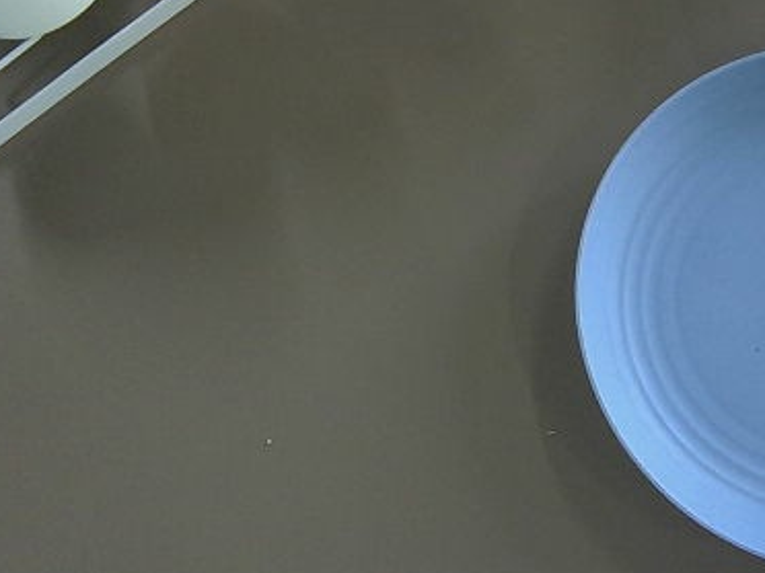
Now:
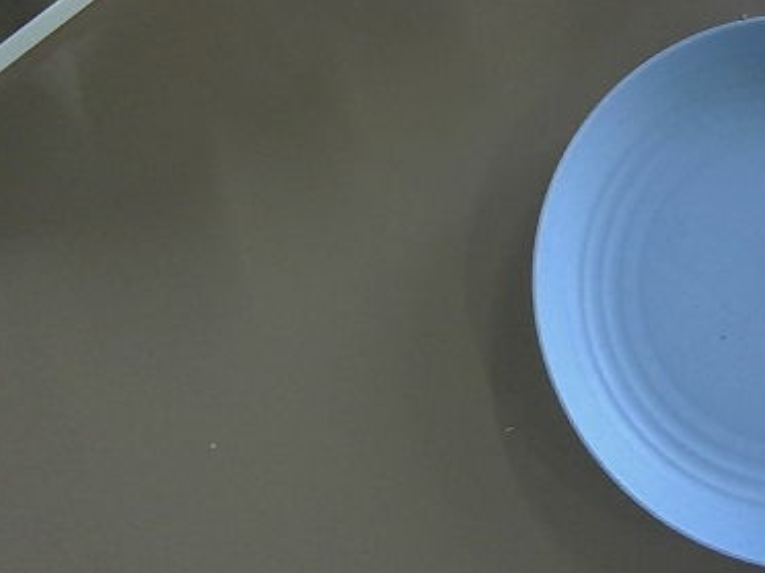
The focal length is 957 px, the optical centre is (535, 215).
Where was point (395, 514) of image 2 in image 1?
[440, 515]
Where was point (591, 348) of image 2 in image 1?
[630, 358]
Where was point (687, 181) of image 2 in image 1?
[723, 201]
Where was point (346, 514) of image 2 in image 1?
[393, 514]
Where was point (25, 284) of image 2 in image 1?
[94, 290]
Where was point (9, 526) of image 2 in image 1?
[73, 520]
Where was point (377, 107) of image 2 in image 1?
[428, 127]
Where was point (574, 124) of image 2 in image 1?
[615, 145]
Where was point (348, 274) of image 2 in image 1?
[398, 285]
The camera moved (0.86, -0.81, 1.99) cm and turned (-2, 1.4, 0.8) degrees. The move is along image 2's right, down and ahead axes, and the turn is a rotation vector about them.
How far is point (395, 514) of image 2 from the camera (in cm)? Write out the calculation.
Same point in image 1: (440, 515)
Lens distortion: small
Without the rotation = (440, 515) rotated by (2, -1.4, -0.8) degrees = (421, 481)
Shift in y = 481 - 514 = -33 px
Pixels from centre = 481 - 215 = 266 px
Depth = (focal length * move down - pixels from centre * move ahead) / shift = (957 * (-0.81) - 266 * 1.99) / (-33) = (-775.17 - 529.34) / (-33) = -1304.51 / (-33) = 39.5 cm
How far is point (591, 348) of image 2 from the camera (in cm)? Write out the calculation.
Same point in image 1: (630, 358)
Lens distortion: small
Without the rotation = (630, 358) rotated by (2, -1.4, -0.8) degrees = (608, 323)
Shift in y = 323 - 348 = -25 px
Pixels from centre = 323 - 215 = 108 px
Depth = (focal length * move down - pixels from centre * move ahead) / shift = (957 * (-0.81) - 108 * 1.99) / (-25) = (-775.17 - 214.92) / (-25) = -990.09 / (-25) = 39.6 cm
